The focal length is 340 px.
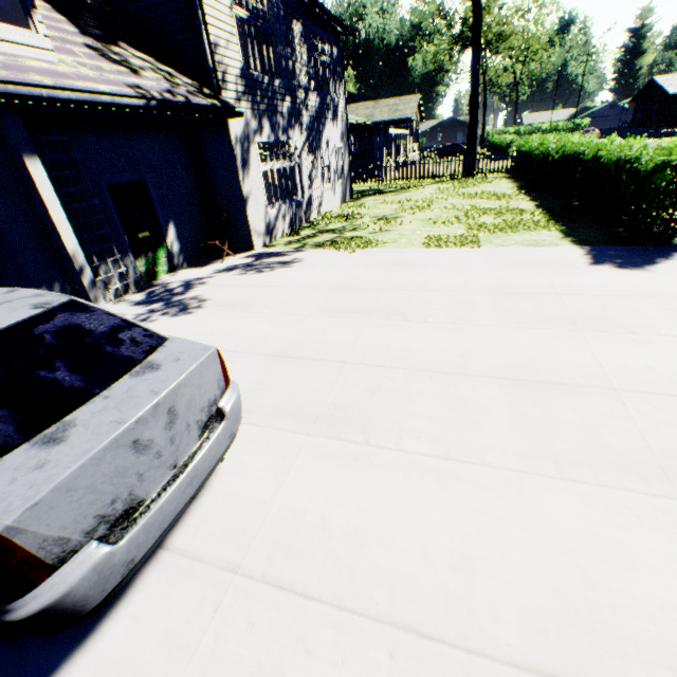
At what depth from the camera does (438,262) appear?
7.37 m

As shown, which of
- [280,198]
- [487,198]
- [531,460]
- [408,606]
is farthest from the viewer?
[487,198]

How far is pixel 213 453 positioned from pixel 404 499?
1.46 meters

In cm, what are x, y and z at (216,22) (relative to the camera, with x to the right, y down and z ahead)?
(-278, -717, 769)

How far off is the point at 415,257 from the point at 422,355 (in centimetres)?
425

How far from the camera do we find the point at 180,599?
2107 millimetres

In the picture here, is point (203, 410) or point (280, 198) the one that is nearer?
point (203, 410)

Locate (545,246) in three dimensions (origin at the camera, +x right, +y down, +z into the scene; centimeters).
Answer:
(471, -208, 771)

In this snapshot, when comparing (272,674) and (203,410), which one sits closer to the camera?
(272,674)

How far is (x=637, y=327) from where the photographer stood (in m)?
4.36

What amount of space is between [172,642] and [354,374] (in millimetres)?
2711

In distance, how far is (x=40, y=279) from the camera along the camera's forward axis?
19.2 feet

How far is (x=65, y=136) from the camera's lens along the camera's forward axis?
5914mm

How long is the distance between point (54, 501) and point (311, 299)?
492 centimetres

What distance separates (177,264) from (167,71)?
13.5ft

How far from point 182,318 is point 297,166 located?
8.56 m

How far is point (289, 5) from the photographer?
420 inches

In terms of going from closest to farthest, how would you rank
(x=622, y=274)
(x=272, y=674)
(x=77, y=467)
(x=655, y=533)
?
(x=77, y=467) < (x=272, y=674) < (x=655, y=533) < (x=622, y=274)

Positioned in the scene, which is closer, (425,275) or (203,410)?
(203,410)

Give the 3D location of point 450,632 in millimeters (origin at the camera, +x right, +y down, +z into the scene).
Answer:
(609, 1601, 1846)

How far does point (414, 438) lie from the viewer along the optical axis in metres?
3.07

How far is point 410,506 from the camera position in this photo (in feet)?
8.21

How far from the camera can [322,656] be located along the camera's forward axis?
1806 millimetres
